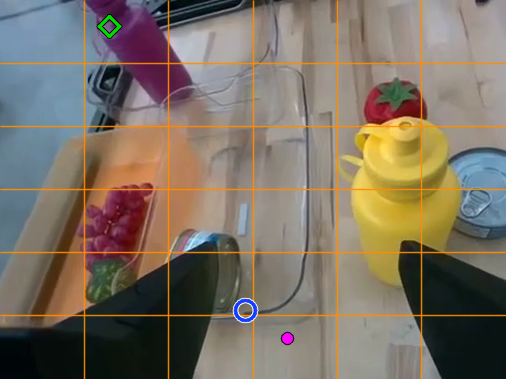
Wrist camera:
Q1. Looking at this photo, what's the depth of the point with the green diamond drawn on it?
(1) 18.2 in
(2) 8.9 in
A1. 1

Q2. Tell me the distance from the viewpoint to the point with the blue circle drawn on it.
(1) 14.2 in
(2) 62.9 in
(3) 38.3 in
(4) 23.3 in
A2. 1

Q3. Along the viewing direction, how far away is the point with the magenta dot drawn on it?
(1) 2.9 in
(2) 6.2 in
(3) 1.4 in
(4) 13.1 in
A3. 4

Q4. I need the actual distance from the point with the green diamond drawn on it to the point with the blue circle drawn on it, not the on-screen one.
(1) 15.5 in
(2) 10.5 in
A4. 1

